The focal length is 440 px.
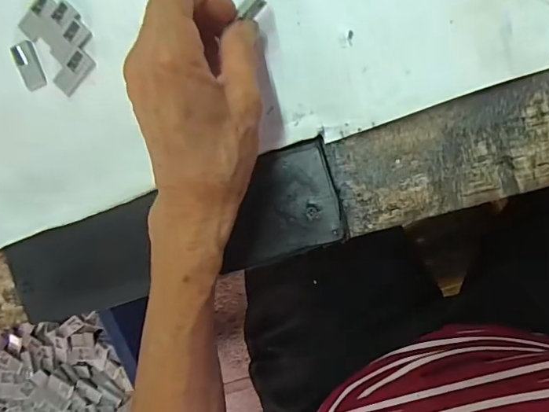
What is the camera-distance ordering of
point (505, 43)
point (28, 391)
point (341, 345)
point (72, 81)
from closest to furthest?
point (505, 43) < point (72, 81) < point (341, 345) < point (28, 391)

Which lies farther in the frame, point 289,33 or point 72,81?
point 72,81

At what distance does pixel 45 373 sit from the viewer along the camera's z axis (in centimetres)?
48.7

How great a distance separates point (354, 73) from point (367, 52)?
0.50 inches

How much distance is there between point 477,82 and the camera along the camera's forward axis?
0.736 ft

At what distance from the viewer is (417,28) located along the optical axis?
229mm

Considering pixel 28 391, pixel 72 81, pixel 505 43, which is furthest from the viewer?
pixel 28 391

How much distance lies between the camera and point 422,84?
230 mm

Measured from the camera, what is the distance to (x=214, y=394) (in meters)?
0.259

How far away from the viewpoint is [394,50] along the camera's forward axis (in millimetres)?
232

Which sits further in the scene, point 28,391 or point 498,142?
point 28,391

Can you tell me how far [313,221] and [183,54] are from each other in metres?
0.111

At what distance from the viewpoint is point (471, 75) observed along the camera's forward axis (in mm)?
224

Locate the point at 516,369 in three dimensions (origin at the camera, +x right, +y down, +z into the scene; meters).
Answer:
(0.146, 0.099, 0.257)

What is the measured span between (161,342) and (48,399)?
33.3 centimetres

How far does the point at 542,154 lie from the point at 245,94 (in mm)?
161

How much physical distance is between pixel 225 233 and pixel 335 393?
170 millimetres

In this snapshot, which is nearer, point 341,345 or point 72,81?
point 72,81

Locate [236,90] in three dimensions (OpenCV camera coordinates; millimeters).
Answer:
(-18, -54, 207)

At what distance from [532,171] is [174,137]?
18.6cm

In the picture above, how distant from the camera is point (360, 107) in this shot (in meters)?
0.242

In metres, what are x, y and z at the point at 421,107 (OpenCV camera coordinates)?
(0.079, -0.053, 0.231)

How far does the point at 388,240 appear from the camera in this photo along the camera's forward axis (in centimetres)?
34.1
